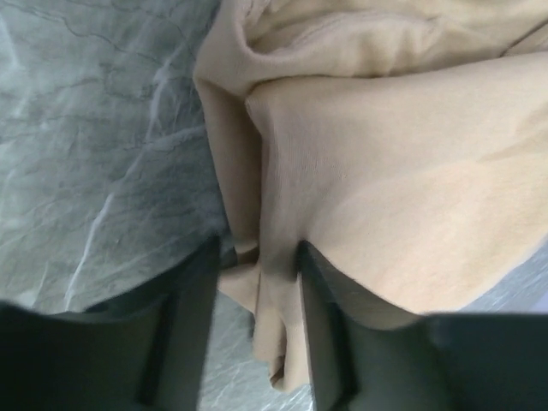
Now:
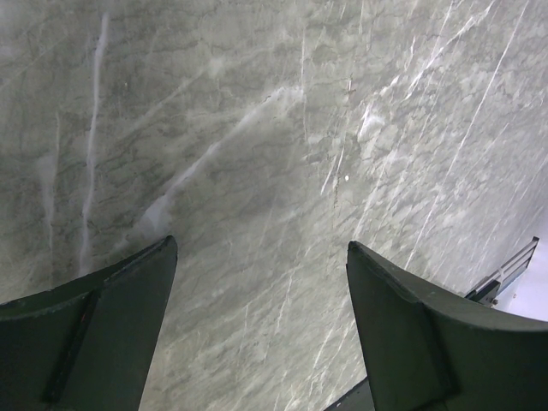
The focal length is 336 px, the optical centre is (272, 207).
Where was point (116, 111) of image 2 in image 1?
[102, 259]
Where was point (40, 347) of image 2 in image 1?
on the gripper
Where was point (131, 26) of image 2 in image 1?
[133, 201]
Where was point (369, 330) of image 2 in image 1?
on the gripper
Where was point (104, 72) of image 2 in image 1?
[99, 233]
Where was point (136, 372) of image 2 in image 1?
on the gripper
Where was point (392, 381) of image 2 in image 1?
on the gripper
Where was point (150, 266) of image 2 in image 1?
on the gripper
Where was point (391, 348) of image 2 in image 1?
on the gripper
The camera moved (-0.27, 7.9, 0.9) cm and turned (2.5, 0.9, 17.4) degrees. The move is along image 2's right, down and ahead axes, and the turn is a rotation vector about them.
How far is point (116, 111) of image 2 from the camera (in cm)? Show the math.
Match in image 1: (102, 259)
Lens distortion: small
Without the rotation = (102, 259) rotated by (-2.5, -0.9, -17.4) degrees = (120, 325)
Shift in y = 325 − 111 = 214 px
Pixels from centre = 325 − 207 = 118 px
Depth = (focal length × move down − pixels from centre × move ahead) / shift = (336 × 7.9 − 118 × 0.9) / 214 = (2654.4 − 106.2) / 214 = 2548.2 / 214 = 11.9 cm
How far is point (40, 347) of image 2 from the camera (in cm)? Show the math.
Match in image 1: it moves with the camera, so can't triangulate
Depth ≈ 6.5 cm
